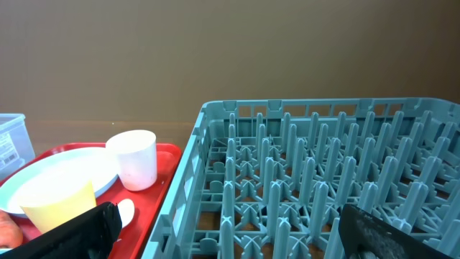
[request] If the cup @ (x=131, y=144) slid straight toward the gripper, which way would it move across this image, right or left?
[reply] right
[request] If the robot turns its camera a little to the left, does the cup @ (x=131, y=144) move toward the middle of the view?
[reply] yes
